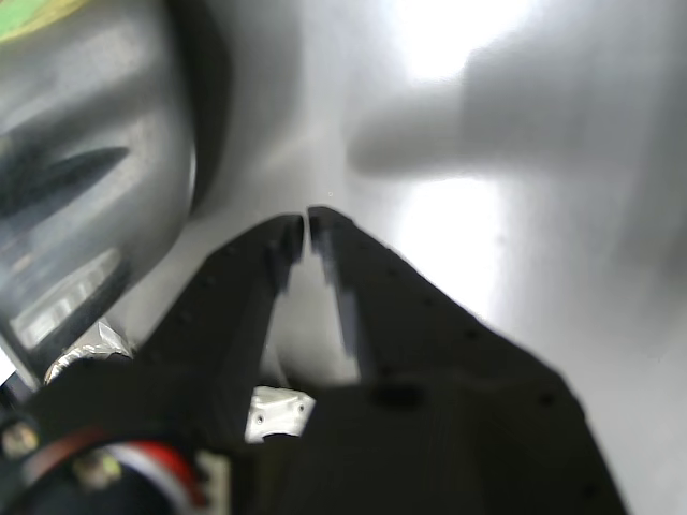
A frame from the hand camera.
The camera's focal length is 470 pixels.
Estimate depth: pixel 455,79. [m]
about 0.105 m
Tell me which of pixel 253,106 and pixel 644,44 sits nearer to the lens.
pixel 644,44
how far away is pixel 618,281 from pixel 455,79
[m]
about 0.072 m
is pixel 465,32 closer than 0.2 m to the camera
yes
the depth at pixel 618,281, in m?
about 0.111 m
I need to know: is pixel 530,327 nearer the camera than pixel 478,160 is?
no
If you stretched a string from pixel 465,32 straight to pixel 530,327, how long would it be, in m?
about 0.093 m
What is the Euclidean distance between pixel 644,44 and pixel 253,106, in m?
about 0.119 m
